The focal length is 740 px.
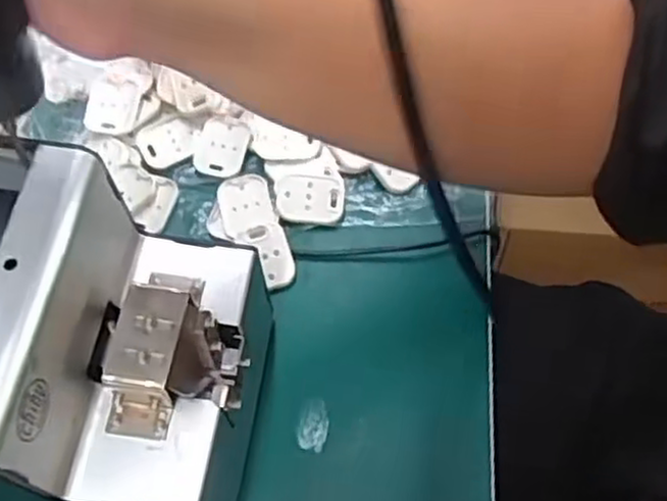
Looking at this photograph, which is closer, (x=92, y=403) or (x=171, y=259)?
(x=92, y=403)

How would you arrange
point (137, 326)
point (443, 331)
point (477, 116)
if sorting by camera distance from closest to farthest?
point (477, 116)
point (137, 326)
point (443, 331)

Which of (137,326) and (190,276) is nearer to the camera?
(137,326)

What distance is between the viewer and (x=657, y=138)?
29.1 cm

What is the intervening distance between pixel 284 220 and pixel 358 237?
4.4cm

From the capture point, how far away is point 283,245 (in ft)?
1.385

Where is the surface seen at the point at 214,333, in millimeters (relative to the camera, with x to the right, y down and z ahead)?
(-51, 36, 319)

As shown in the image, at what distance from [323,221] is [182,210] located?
8.6cm

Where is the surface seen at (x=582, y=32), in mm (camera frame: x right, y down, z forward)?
(99, -86, 295)

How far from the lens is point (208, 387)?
0.318 metres

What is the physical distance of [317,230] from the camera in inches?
16.98

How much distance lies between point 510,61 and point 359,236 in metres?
0.170

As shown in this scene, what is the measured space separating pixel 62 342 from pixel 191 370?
0.056m

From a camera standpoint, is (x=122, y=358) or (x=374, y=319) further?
(x=374, y=319)

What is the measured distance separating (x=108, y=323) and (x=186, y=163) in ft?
0.525

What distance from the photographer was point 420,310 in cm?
41.4

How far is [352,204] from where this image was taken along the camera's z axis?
17.26 inches

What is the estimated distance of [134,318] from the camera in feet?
0.988

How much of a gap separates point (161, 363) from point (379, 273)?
16.3 centimetres

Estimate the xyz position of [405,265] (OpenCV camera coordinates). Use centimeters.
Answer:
(4.1, 0.9, 42.5)

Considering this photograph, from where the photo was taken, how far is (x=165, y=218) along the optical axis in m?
0.444

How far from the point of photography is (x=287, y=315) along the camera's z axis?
0.409 m

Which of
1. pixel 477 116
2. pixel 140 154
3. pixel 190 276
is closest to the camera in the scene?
pixel 477 116
